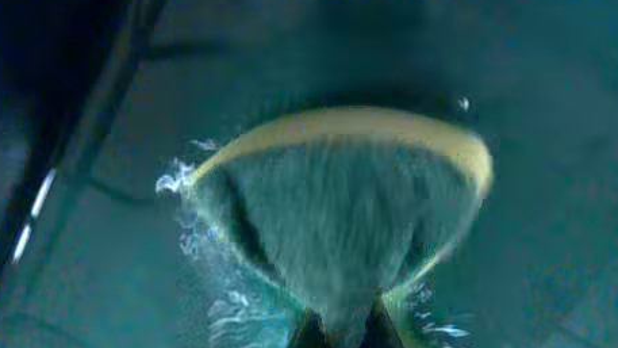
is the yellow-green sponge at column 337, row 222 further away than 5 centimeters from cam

Yes.

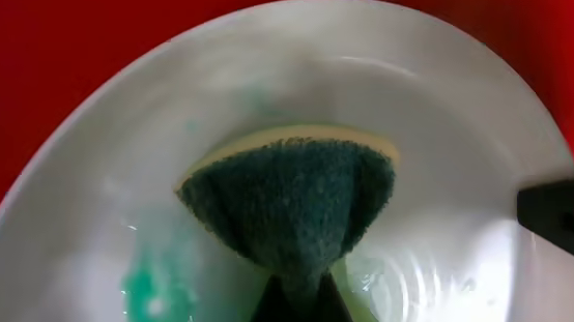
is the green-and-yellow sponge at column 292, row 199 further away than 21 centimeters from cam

No.

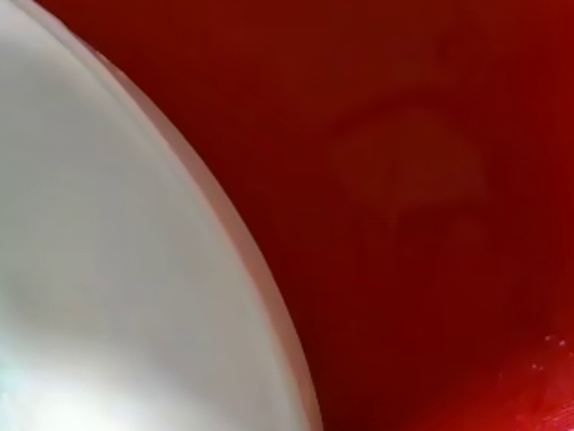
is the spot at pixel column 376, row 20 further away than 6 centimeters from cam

Yes.

